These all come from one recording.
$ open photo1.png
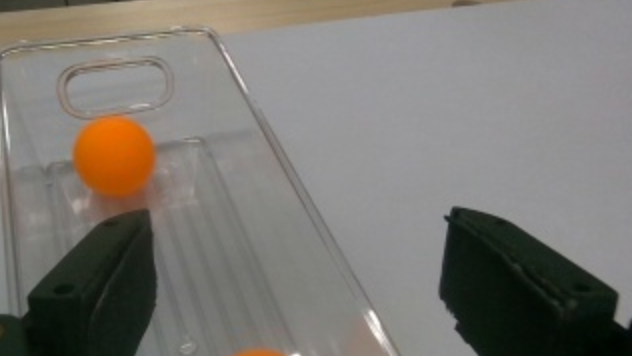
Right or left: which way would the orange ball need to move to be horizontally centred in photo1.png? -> right
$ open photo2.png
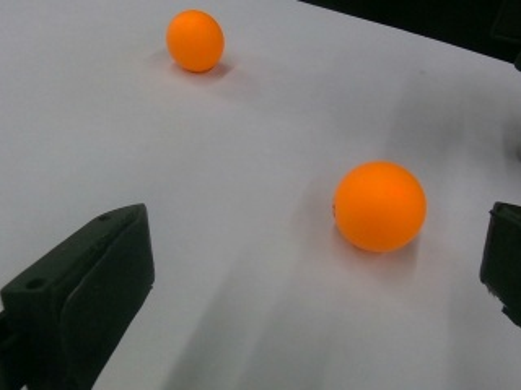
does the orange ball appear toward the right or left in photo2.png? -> right
